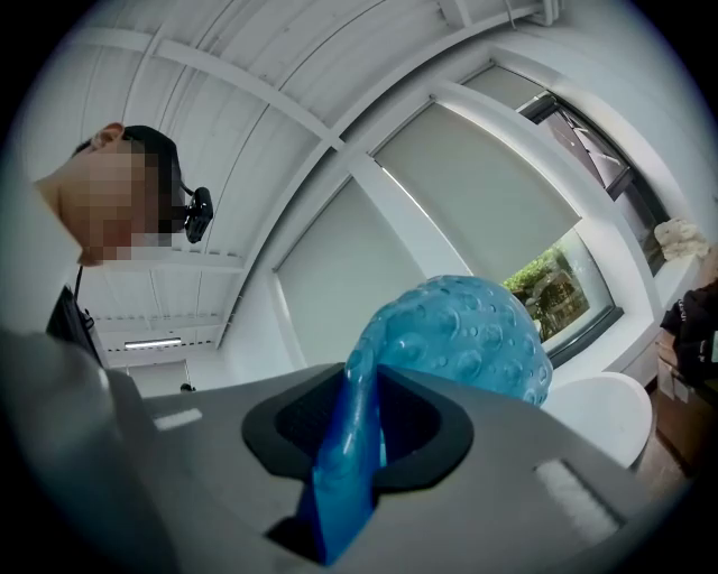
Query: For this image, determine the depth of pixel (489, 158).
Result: 0.787 meters
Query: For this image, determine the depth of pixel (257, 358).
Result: 2.047 meters
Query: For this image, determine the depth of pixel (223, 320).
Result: 2.627 meters
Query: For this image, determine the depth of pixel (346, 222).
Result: 1.421 meters
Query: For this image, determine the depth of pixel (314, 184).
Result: 1.408 meters
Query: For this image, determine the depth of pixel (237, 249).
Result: 1.789 meters
